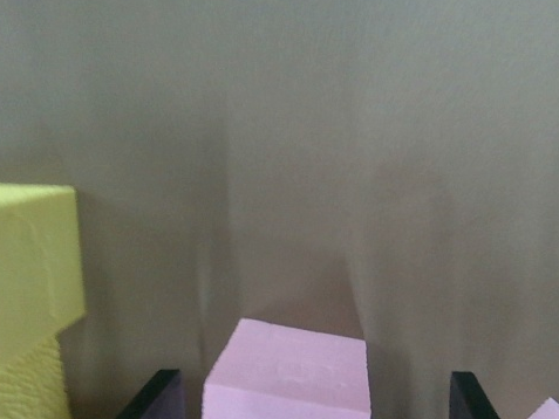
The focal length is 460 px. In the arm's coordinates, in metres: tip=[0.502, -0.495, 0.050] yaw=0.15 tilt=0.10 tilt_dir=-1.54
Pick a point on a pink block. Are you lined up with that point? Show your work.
Pink block: at (287, 390)
Going straight down, the gripper lands at: (316, 397)
Error right in the picture ≈ -0.009 m
Error up in the picture ≈ 0.005 m
Picture right, in the arm's axes = (cos(yaw), sin(yaw)) = (cos(0.15), sin(0.15)) = (0.989, 0.149)
Picture up, in the arm's axes = (-sin(yaw), cos(yaw)) = (-0.149, 0.989)
Move = error right * picture right + error up * picture up = -0.009 * (0.989, 0.149) + 0.005 * (-0.149, 0.989) = (-0.010, 0.004) m
Target = tip + move = (0.502, -0.495) + (-0.010, 0.004) = (0.492, -0.491) m
Distance to move = sqrt((-0.010)^2 + 0.004^2) = 0.011 m
Lined up (within 0.02 m)? 0.011 < 0.02, so yes
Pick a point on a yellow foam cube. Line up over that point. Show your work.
Yellow foam cube: at (25, 280)
Going straight down, the gripper lands at: (316, 397)
Error right in the picture ≈ -0.116 m
Error up in the picture ≈ 0.040 m
Picture right, in the arm's axes = (cos(yaw), sin(yaw)) = (cos(0.15), sin(0.15)) = (0.989, 0.149)
Picture up, in the arm's axes = (-sin(yaw), cos(yaw)) = (-0.149, 0.989)
Move = error right * picture right + error up * picture up = -0.116 * (0.989, 0.149) + 0.040 * (-0.149, 0.989) = (-0.121, 0.022) m
Target = tip + move = (0.502, -0.495) + (-0.121, 0.022) = (0.381, -0.473) m
Distance to move = sqrt((-0.121)^2 + 0.022^2) = 0.123 m
Already lined up (within 0.02 m)? 0.123 >= 0.02, so no
